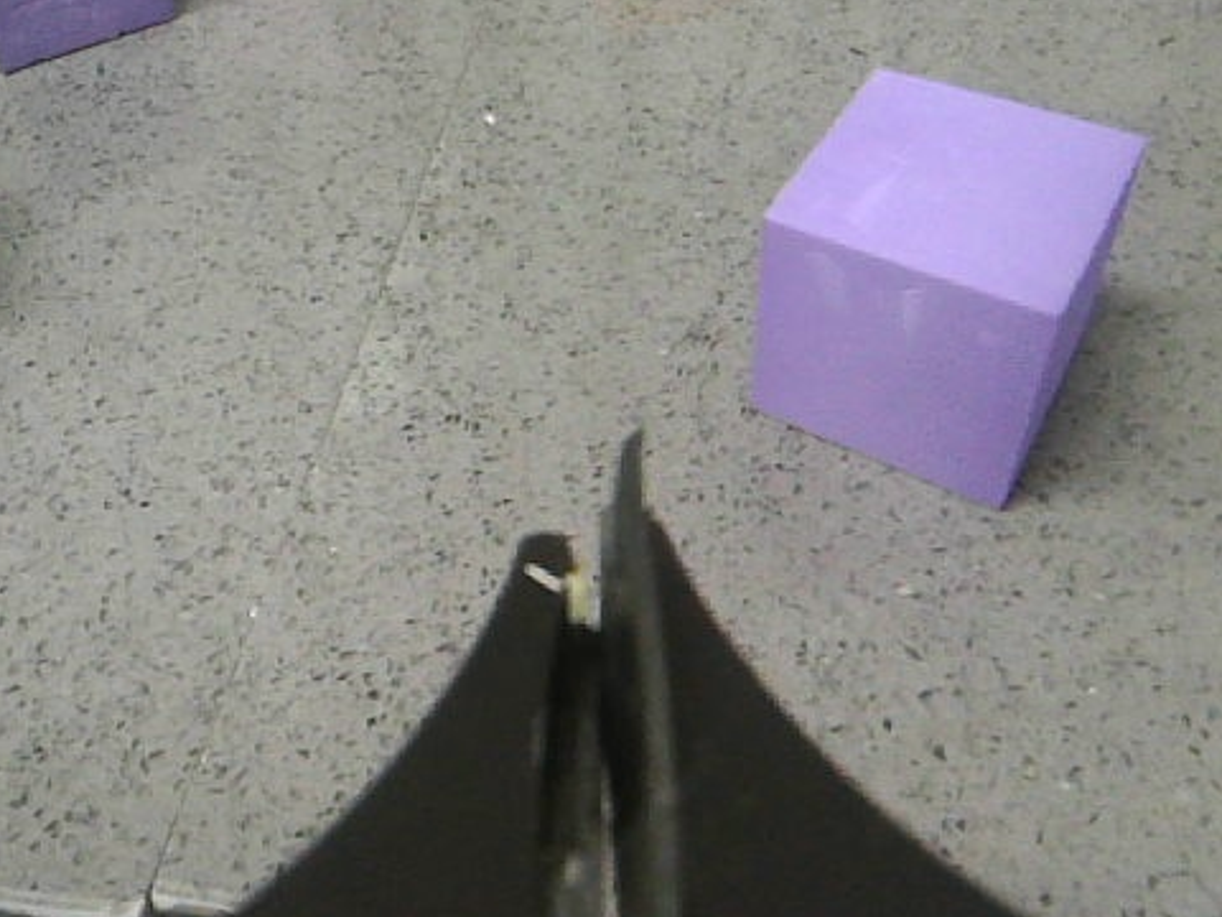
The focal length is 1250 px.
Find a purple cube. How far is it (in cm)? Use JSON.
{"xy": [940, 235], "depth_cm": 24.4}
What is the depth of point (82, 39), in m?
0.417
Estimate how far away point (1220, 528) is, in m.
0.262
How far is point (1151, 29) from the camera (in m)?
0.394
